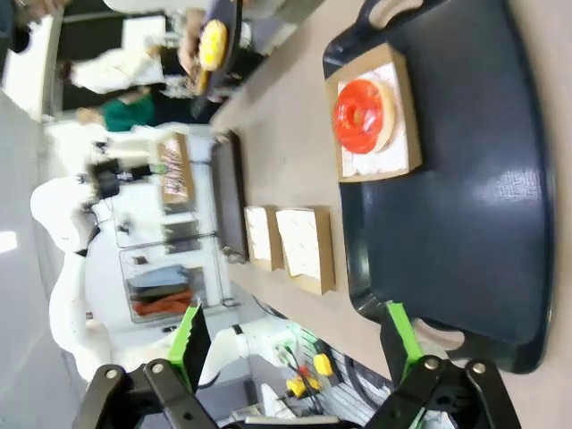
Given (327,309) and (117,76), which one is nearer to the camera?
(327,309)

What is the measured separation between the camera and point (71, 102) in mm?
3355

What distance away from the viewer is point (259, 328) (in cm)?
103.6

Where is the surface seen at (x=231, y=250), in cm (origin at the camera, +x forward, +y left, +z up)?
(104.9, 19.2, -9.5)

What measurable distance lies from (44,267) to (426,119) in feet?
13.262

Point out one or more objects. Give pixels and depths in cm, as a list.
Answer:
- black tray [465,197]: 28.4 cm
- red donut [361,116]: 35.4 cm

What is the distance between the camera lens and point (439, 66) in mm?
281

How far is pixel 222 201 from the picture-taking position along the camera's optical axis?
104.3 cm

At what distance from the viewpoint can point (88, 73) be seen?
1.800 metres

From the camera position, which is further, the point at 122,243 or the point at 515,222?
the point at 122,243

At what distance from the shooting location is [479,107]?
0.251 metres

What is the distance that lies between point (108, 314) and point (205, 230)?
5.667 ft

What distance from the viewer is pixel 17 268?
7.525 feet

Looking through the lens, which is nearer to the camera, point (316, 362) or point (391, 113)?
point (391, 113)

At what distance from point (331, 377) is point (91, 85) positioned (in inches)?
90.42

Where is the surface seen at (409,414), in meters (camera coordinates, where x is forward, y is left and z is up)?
(0.072, -0.032, -0.051)

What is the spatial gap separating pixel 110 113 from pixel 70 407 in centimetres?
313.0

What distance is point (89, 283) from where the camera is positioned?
3.529 metres
